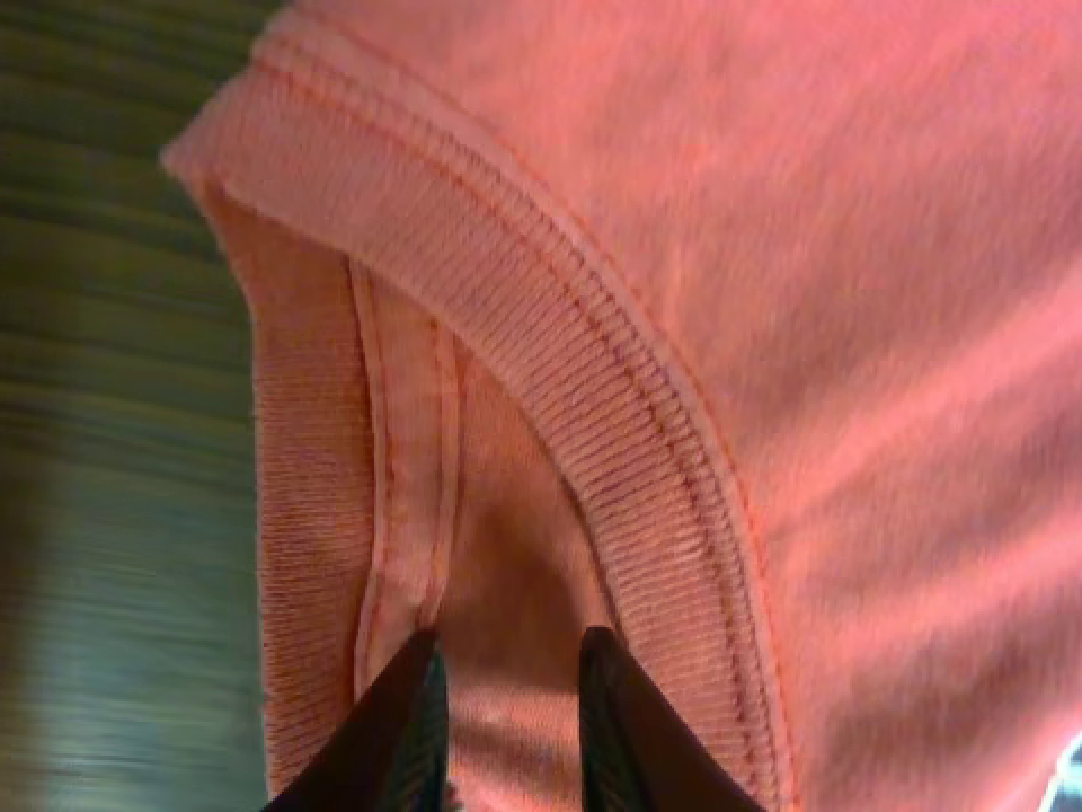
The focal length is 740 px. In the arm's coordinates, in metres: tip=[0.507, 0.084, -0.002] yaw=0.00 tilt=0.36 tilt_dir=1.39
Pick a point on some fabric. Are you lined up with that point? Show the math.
Fabric: pixel (738, 283)
Where the gripper would land: (509, 656)
Error right in the picture ≈ 0.031 m
Error up in the picture ≈ 0.050 m
Picture right, in the arm's axes = (cos(yaw), sin(yaw)) = (cos(0.00), sin(0.00)) = (1.000, 0.000)
Picture up, in the arm's axes = (-sin(yaw), cos(yaw)) = (0.000, 1.000)
Move = error right × picture right + error up × picture up = 0.031 × (1.000, 0.000) + 0.050 × (0.000, 1.000) = (0.031, 0.050) m
Target = tip + move = (0.507, 0.084) + (0.031, 0.050) = (0.538, 0.134) m
Distance to move = √(0.031² + 0.050²) = 0.059 m
Lined up (within 0.02 m)? 0.059 ≥ 0.02, so no
